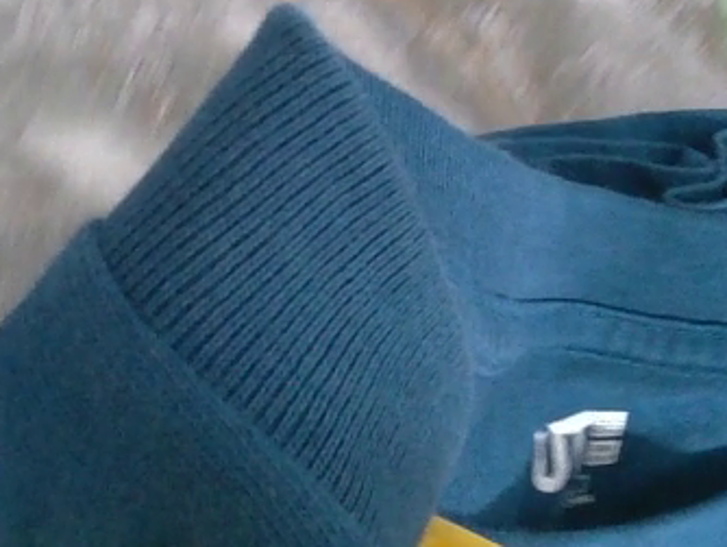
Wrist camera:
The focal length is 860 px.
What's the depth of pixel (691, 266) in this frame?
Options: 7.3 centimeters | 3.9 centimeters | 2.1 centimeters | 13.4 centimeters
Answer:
13.4 centimeters
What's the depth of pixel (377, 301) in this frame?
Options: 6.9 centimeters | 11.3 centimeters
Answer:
6.9 centimeters
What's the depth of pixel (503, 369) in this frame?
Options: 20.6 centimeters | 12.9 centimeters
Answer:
12.9 centimeters
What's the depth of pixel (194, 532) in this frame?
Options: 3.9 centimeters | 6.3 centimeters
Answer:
6.3 centimeters
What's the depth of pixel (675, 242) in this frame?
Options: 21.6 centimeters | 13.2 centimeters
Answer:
13.2 centimeters
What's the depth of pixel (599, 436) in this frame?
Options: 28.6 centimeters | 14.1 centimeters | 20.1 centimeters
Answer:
14.1 centimeters
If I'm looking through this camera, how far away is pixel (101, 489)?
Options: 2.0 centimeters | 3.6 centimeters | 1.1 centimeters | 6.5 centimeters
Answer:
6.5 centimeters
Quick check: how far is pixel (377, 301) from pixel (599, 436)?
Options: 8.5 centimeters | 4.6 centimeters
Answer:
8.5 centimeters
